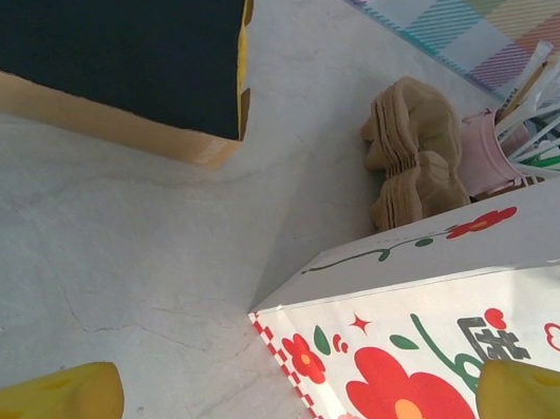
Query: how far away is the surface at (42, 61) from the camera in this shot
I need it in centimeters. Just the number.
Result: 29.1
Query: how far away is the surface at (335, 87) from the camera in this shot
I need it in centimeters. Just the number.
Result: 52.6
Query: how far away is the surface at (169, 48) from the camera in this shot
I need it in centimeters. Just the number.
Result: 35.7
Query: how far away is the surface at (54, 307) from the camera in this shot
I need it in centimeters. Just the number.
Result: 28.5
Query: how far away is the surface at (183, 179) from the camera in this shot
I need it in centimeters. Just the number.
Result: 36.9
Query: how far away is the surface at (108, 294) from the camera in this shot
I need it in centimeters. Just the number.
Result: 30.6
